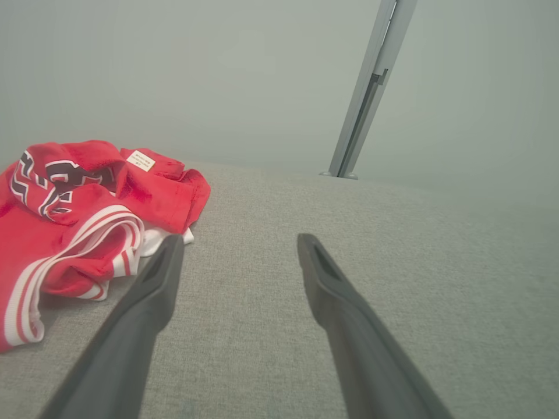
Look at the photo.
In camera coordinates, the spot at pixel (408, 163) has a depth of 82.1 centimeters.
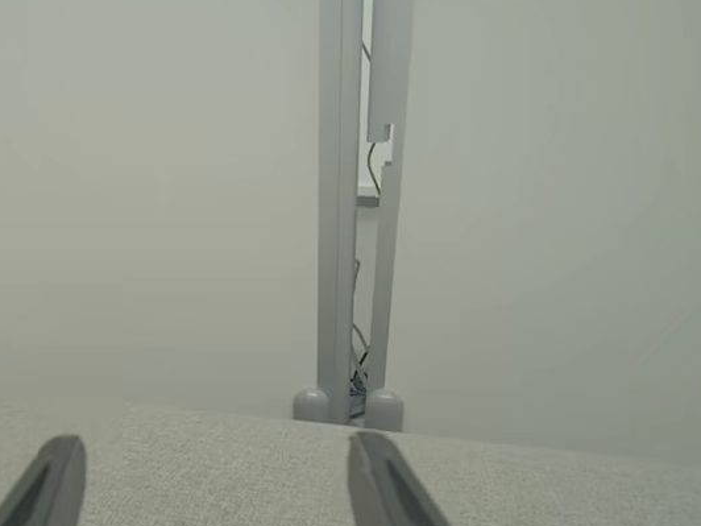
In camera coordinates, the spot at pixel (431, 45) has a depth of 61.1 centimeters.
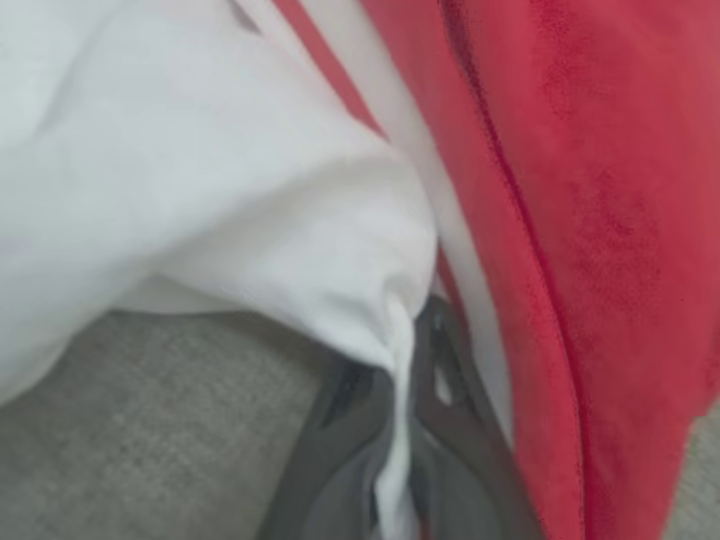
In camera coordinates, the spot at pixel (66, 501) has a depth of 9.5 centimeters.
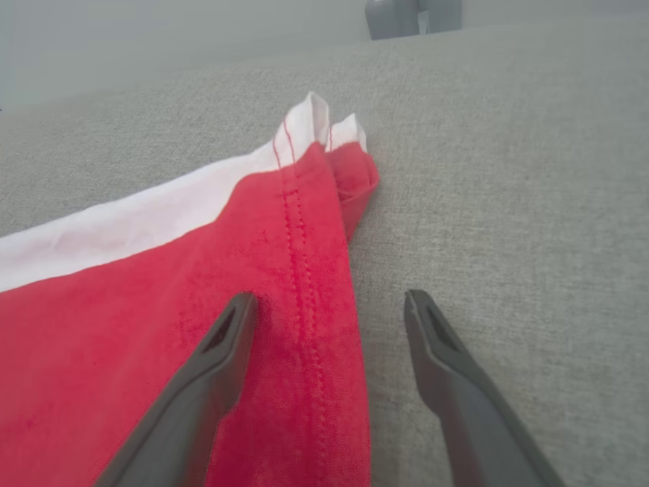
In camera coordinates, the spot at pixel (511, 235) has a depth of 13.1 centimeters.
